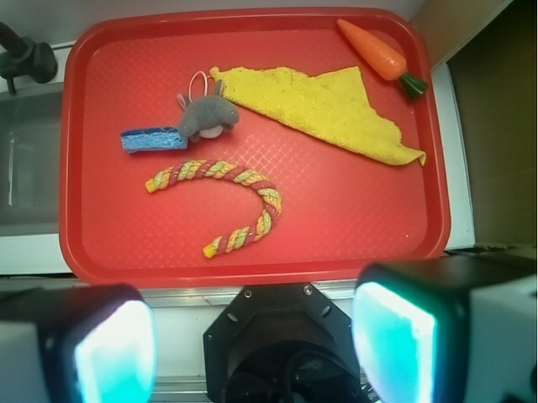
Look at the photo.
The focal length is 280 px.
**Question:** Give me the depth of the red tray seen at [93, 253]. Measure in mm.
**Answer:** Close to 281 mm.

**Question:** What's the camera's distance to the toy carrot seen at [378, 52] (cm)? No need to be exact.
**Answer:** 29 cm or so.

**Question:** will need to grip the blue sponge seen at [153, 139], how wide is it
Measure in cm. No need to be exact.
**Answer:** About 2 cm, judging by the image.

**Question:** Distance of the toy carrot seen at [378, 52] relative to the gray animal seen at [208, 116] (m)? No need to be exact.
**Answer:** Just about 0.20 m.

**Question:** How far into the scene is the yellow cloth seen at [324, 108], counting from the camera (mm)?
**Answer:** 286 mm from the camera.

